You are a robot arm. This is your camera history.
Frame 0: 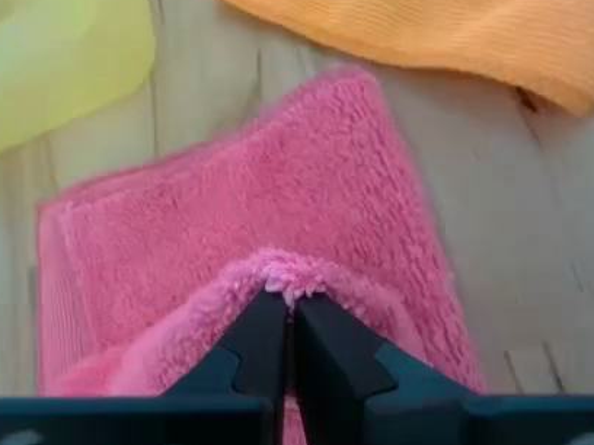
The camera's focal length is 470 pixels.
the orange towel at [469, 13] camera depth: 0.15 m
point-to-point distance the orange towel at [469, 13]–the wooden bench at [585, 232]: 0.07 m
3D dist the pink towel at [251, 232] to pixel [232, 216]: 0.01 m
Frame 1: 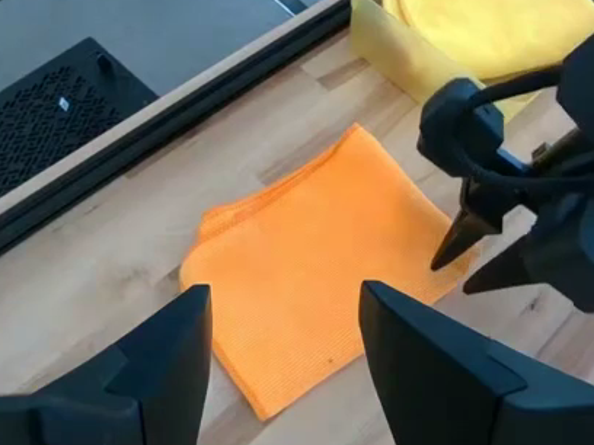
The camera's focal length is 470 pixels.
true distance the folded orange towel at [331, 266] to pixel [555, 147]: 0.17 m
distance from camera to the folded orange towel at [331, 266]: 0.38 m
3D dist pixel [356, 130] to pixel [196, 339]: 0.36 m
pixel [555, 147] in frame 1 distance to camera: 0.28 m
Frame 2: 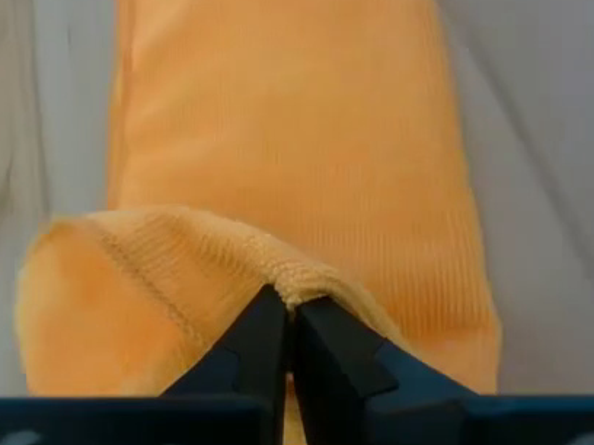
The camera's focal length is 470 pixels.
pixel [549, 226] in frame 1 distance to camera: 0.26 m
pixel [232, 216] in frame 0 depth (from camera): 0.17 m
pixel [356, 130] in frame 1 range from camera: 0.42 m
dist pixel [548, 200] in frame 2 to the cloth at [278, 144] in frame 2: 0.09 m
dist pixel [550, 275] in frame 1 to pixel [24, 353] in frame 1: 0.33 m
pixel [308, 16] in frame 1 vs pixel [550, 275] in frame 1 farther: pixel [308, 16] in frame 1
